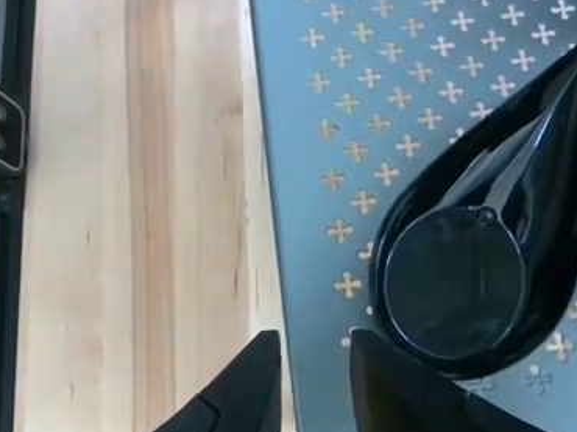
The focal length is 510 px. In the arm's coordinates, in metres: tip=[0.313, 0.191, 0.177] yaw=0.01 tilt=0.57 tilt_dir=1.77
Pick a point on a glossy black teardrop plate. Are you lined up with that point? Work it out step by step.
Glossy black teardrop plate: at (479, 240)
Where the gripper would land: (330, 361)
Gap right in the image ~ 0.041 m
Gap up in the image ~ 0.033 m
Image right, in the arm's axes = (cos(yaw), sin(yaw)) = (cos(0.01), sin(0.01)) = (1.000, 0.010)
Image up, in the arm's axes = (-sin(yaw), cos(yaw)) = (-0.010, 1.000)
Move = gap right * image right + gap up * image up = 0.041 * (1.000, 0.010) + 0.033 * (-0.010, 1.000) = (0.041, 0.033) m
Target = tip + move = (0.313, 0.191) + (0.041, 0.033) = (0.354, 0.224) m
Distance to move = sqrt(0.041**2 + 0.033**2) = 0.053 m
Lined up (within 0.02 m)? 0.053 >= 0.02, so no
